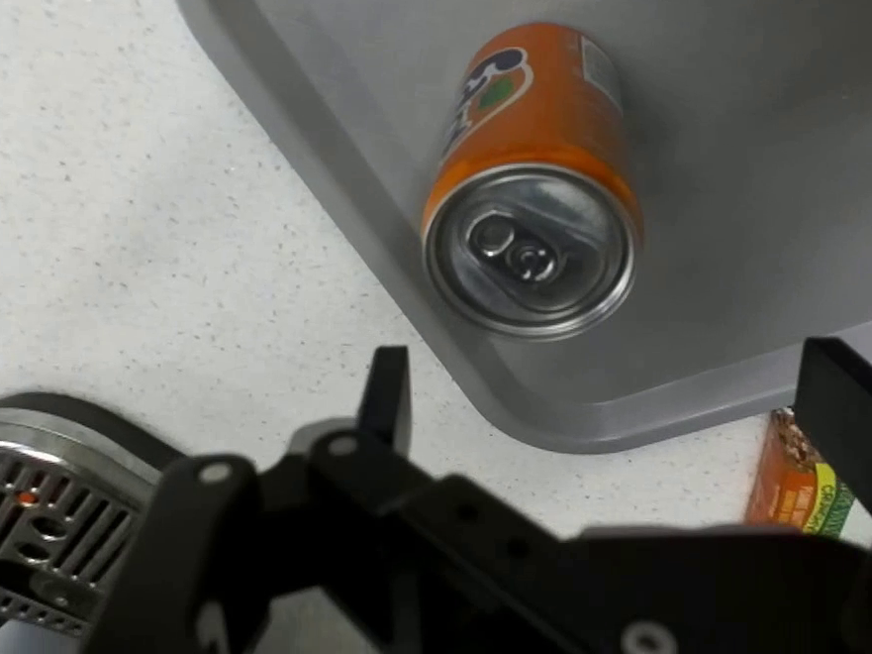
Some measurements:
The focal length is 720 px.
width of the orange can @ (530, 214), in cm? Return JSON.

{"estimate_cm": 4.6}

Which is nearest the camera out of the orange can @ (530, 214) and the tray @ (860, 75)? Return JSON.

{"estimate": "orange can"}

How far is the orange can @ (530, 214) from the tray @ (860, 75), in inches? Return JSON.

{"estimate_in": 6.0}

